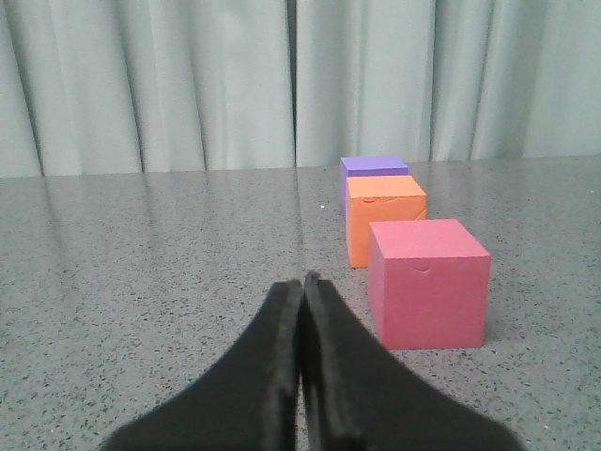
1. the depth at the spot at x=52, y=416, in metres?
0.235 metres
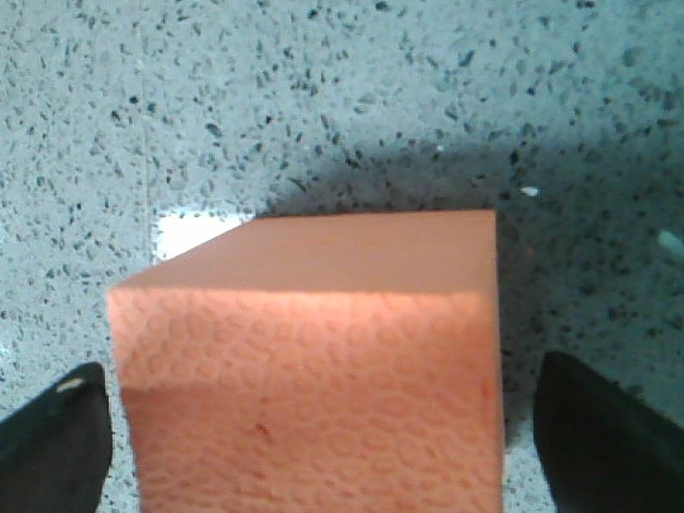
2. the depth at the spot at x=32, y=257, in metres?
0.175 metres
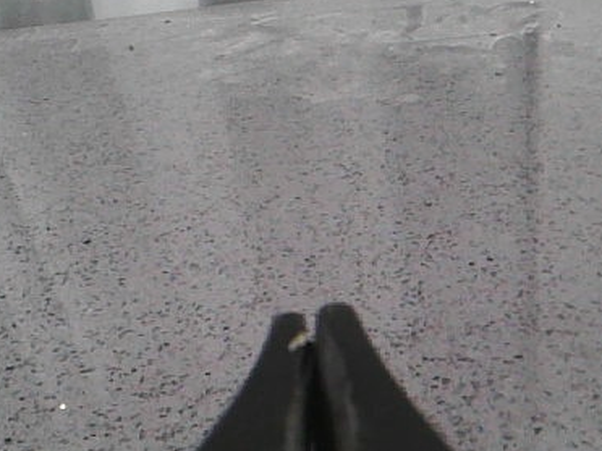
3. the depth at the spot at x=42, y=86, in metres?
0.553 metres
